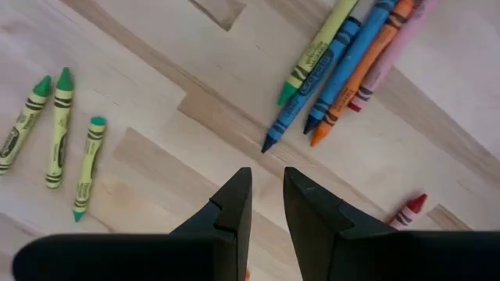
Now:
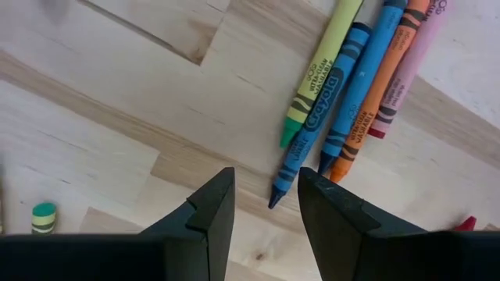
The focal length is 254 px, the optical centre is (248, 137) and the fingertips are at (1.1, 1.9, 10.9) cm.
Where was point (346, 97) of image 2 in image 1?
[334, 74]
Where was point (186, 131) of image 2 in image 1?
[209, 80]
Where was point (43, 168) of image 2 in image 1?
[103, 91]
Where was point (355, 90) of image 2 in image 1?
[341, 69]
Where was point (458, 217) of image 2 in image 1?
[413, 193]
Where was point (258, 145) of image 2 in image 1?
[261, 100]
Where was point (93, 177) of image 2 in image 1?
[135, 104]
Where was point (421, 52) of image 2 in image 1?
[399, 48]
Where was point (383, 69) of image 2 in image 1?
[367, 56]
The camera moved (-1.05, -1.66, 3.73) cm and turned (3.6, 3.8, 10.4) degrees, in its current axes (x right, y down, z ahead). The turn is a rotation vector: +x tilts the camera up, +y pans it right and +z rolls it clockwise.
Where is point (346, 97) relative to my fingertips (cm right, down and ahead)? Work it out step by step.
Match in image 1: (334, 74)
Lens distortion: small
Without the rotation = (334, 74) rotated by (-3.6, -3.8, -10.4) degrees = (304, 79)
Parallax in x = 304 - 346 = -42 px
Pixels from centre = 304 - 248 = 56 px
Depth = (focal length × move right - pixels from centre × move ahead) / parallax = (254 × (-1.05) - 56 × 3.73) / (-42) = (-266.7 - 208.88) / (-42) = -475.58 / (-42) = 11.3 cm
Right of the camera = (x - centre x) × depth / focal length = (346 - 248) × 11.3 / 254 = 4.4 cm
Down from the camera = (y - centre y) × depth / focal length = (97 - 137) × 11.3 / 254 = -1.8 cm
From the fingertips = (right, down, depth) - fingertips = (4.4, -1.8, 11.3) - (1.1, 1.9, 10.9) = (3.3, -3.7, 0.4) cm
Is that point where the fingertips would close? no
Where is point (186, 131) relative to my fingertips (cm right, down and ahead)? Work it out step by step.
Match in image 1: (209, 80)
Lens distortion: small
Without the rotation = (209, 80) rotated by (-3.6, -3.8, -10.4) degrees = (184, 105)
Parallax in y = 105 - 131 = -26 px
Pixels from centre = 105 - 137 = -32 px
Depth = (focal length × move down - pixels from centre × move ahead) / parallax = (254 × (-1.66) - (-32) × 3.73) / (-26) = (-421.64 - (-119.36)) / (-26) = -302.28 / (-26) = 11.6 cm
Right of the camera = (x - centre x) × depth / focal length = (186 - 248) × 11.6 / 254 = -2.8 cm
Down from the camera = (y - centre y) × depth / focal length = (131 - 137) × 11.6 / 254 = -0.3 cm
From the fingertips = (right, down, depth) - fingertips = (-2.8, -0.3, 11.6) - (1.1, 1.9, 10.9) = (-3.9, -2.2, 0.7) cm
Is that point where the fingertips would close? maybe
